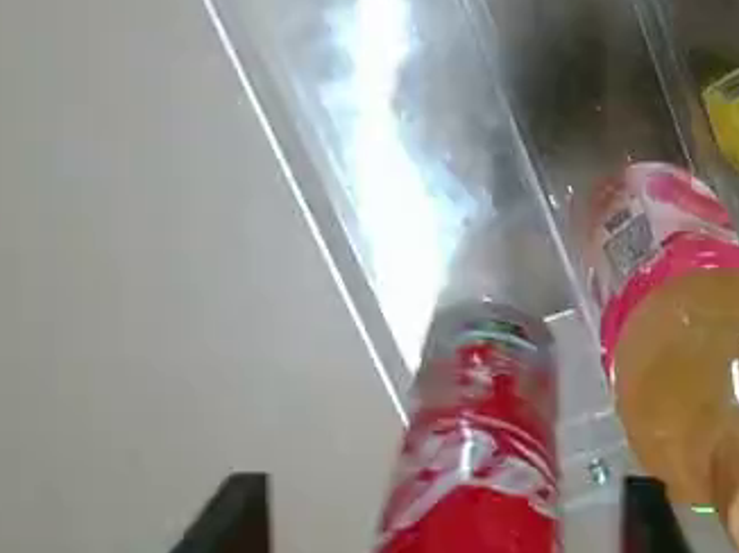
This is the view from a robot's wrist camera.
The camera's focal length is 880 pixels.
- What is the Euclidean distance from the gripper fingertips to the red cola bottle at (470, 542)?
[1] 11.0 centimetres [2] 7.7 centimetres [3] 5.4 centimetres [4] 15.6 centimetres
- [3]
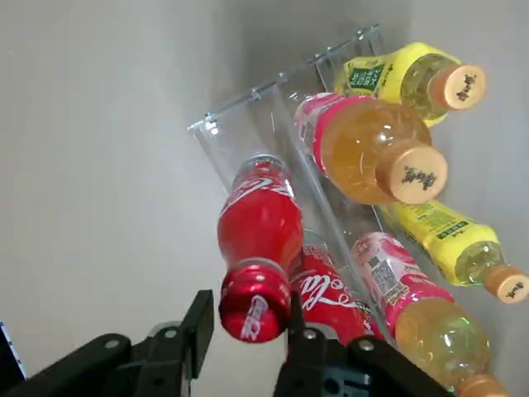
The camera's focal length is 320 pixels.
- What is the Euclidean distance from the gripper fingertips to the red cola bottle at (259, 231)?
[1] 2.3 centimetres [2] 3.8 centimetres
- [2]
